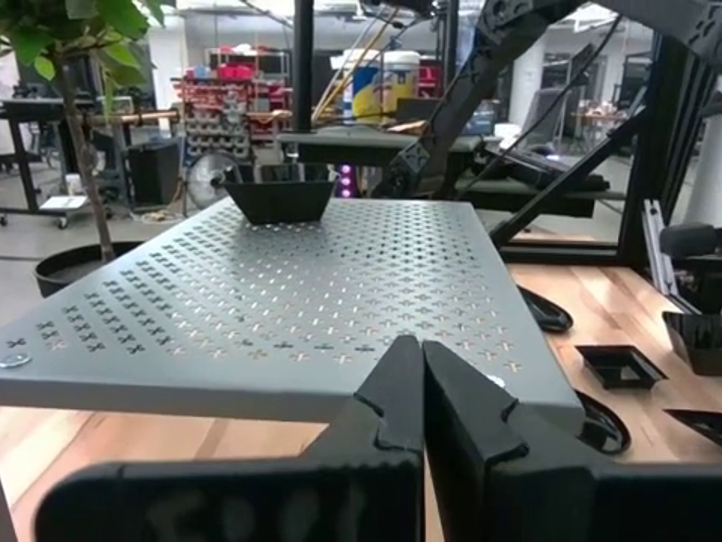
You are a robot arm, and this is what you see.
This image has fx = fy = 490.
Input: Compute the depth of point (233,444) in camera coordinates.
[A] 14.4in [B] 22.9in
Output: [A] 14.4in
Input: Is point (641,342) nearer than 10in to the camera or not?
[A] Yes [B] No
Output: [B] No
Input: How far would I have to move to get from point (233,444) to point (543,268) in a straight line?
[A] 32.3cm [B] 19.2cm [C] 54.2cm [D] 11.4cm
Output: [C] 54.2cm
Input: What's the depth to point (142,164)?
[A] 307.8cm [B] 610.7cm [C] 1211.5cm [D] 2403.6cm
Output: [A] 307.8cm
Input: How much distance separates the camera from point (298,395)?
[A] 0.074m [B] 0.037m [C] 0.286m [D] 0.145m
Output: [D] 0.145m
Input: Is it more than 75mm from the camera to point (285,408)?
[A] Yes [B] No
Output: [A] Yes
